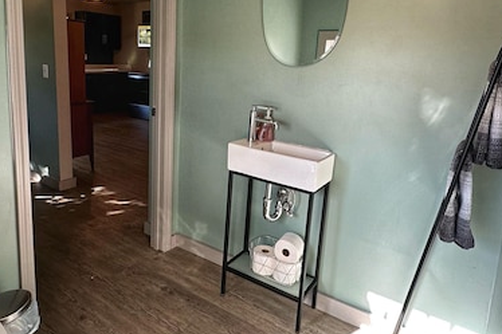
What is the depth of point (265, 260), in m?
1.880
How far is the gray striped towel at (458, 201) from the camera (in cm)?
131.5
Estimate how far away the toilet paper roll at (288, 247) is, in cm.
181.8
